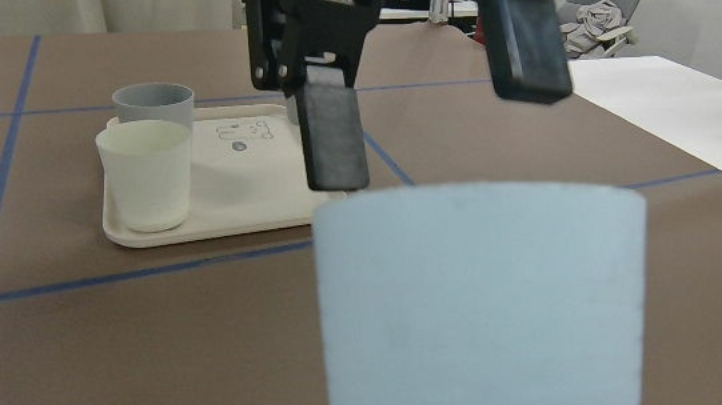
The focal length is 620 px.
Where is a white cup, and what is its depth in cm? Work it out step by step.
Location: (147, 153)
Endpoints: (144, 120), (144, 231)
Span in pixels = 231 − 120 = 111 px
Real span ≈ 10.0 cm
Depth = focal length × real span ÷ span in pixels = 620 × 10.0 ÷ 111 = 55.9 cm
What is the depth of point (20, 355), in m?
0.415
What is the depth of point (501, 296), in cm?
9.6
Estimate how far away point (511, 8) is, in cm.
17.5
